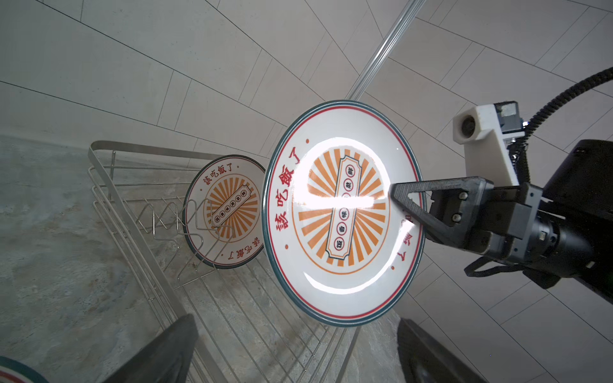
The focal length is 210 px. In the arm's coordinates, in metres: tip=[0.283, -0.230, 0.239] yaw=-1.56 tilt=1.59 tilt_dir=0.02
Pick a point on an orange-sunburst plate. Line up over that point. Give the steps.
Orange-sunburst plate: pixel (342, 212)
Going straight down, the gripper lands: below the image
Gap right in the image: about 0.039 m
Gap up in the image: about 0.111 m
Image right, in the arm's axes = (cos(yaw), sin(yaw)) = (cos(-1.56), sin(-1.56)) = (0.011, -1.000)
Image up, in the arm's axes = (-sin(yaw), cos(yaw)) = (1.000, 0.011)
Move = gap right * image right + gap up * image up = 0.039 * (0.011, -1.000) + 0.111 * (1.000, 0.011) = (0.111, -0.038) m
Goal = tip + move = (0.283, -0.230) + (0.111, -0.038) = (0.394, -0.268) m
Distance to move = sqrt(0.111^2 + (-0.038)^2) = 0.117 m
Lined up to begin with (within 0.02 m)? 0.117 >= 0.02, so no
